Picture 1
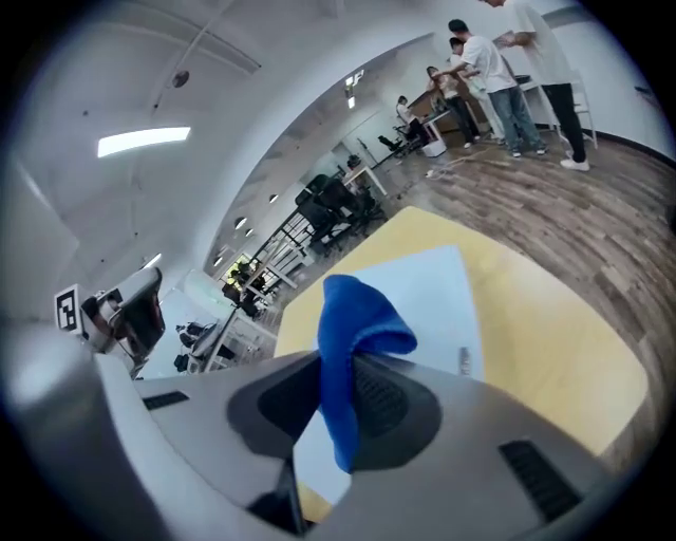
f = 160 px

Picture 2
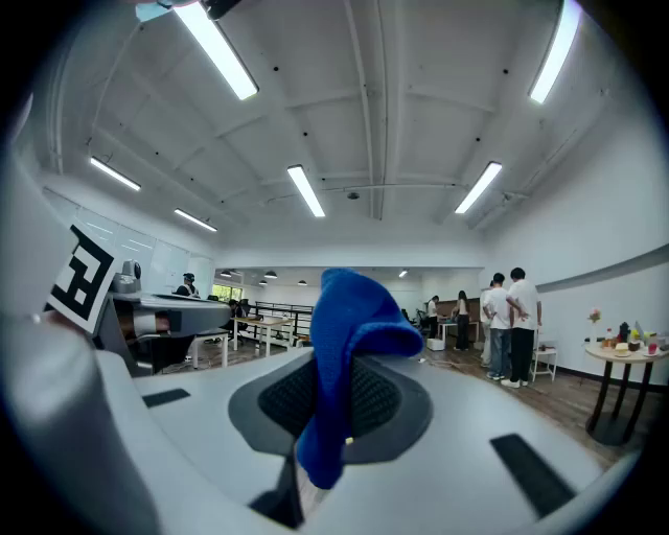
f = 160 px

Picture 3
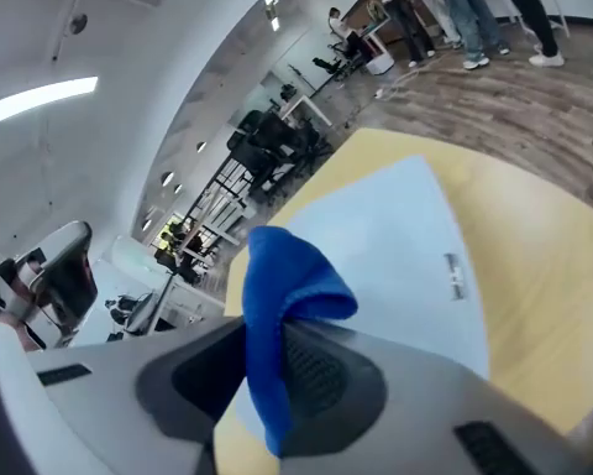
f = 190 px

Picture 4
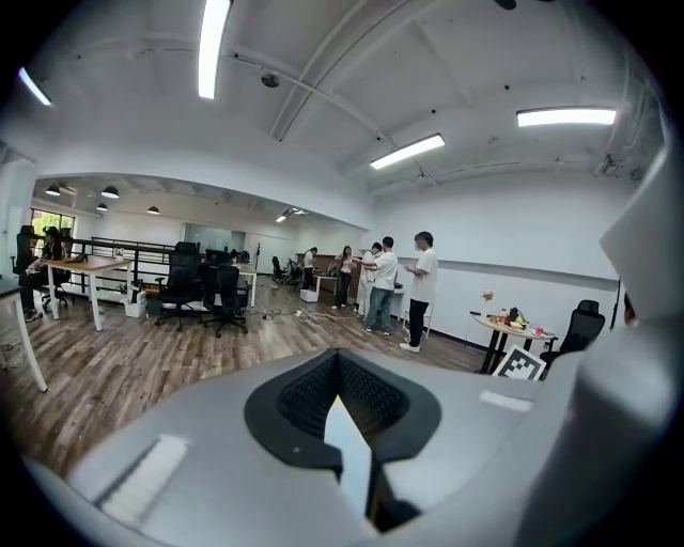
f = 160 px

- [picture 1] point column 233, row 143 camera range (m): 2.16
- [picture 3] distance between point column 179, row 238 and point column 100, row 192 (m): 2.66
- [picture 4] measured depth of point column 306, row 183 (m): 3.06
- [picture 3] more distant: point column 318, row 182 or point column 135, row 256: point column 135, row 256
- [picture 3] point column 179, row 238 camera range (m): 3.45
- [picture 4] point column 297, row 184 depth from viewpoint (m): 2.96
